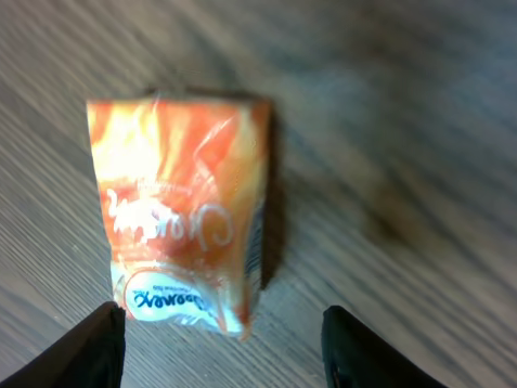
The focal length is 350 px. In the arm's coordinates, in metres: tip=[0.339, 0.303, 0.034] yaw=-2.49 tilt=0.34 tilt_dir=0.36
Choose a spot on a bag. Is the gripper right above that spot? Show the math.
Bag: at (181, 153)
Going straight down, the gripper lands at: (243, 299)
Gap right in the picture: about -0.019 m
Gap up in the picture: about 0.043 m
Picture right, in the arm's axes = (cos(yaw), sin(yaw)) = (cos(-2.49), sin(-2.49)) = (-0.795, -0.606)
Picture up, in the arm's axes = (-sin(yaw), cos(yaw)) = (0.606, -0.795)
Move = gap right * picture right + gap up * picture up = -0.019 * (-0.795, -0.606) + 0.043 * (0.606, -0.795) = (0.041, -0.023) m
Target = tip + move = (0.339, 0.303) + (0.041, -0.023) = (0.380, 0.280) m
Length of the move = sqrt(0.041^2 + (-0.023)^2) = 0.047 m
Lined up (within 0.02 m)? 0.047 >= 0.02, so no
